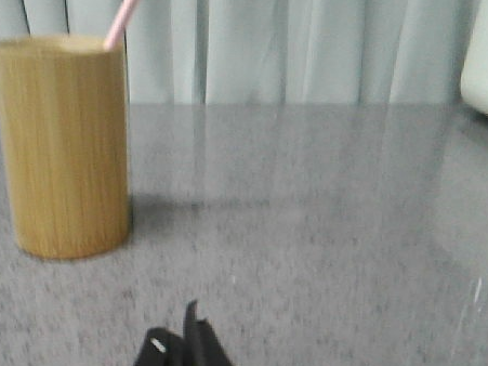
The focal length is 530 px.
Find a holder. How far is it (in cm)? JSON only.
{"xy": [61, 146], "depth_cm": 31.9}
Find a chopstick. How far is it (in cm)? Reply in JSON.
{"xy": [127, 10], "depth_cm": 32.5}
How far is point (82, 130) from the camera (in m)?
0.318
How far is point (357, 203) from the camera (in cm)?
43.5
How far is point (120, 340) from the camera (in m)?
0.277
